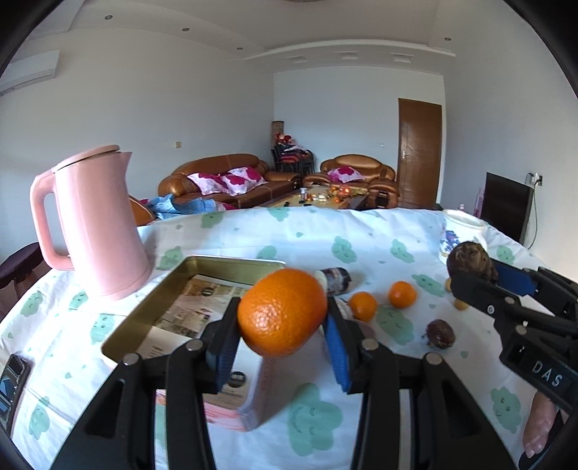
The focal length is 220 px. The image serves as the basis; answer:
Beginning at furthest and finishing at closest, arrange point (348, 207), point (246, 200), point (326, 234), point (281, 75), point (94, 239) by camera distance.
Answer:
1. point (281, 75)
2. point (246, 200)
3. point (348, 207)
4. point (326, 234)
5. point (94, 239)

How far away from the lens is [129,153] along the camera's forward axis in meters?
0.27

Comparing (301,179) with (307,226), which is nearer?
(307,226)

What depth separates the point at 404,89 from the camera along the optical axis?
2917mm

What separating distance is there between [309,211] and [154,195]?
2.57m

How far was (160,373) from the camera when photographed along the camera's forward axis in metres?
0.06

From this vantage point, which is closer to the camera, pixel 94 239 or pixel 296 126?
pixel 94 239

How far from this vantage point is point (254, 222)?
421 mm

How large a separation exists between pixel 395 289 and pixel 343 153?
4.30 metres

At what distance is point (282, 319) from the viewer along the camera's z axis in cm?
9.0

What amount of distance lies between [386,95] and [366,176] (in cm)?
181.9

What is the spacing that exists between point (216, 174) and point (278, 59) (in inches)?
108.78

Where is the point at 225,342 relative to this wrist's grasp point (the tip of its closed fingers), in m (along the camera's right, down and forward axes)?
(-0.023, 0.003, -0.050)

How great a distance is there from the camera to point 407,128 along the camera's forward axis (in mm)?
3261

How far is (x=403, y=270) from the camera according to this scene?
1.120 ft

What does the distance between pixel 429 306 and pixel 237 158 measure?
344.5cm

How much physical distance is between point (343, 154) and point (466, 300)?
4.43 metres

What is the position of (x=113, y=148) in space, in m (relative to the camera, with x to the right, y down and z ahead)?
(-0.251, -0.147, 0.232)

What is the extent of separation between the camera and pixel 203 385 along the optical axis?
63 millimetres

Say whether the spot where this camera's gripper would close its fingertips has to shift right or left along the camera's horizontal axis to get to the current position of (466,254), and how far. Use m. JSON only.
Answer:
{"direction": "right", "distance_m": 0.127}

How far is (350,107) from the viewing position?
3537 millimetres

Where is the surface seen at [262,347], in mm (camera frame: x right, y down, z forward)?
(-9, 44, 90)

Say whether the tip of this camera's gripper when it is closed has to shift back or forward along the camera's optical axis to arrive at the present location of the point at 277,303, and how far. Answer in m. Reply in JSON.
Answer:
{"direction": "back", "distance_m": 0.038}

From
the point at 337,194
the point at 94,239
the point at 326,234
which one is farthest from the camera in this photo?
the point at 337,194

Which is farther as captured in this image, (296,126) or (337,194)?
(296,126)

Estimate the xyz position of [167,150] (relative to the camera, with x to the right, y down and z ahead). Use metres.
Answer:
(-1.475, -1.238, 2.341)

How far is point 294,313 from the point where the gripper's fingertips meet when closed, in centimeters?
3.9
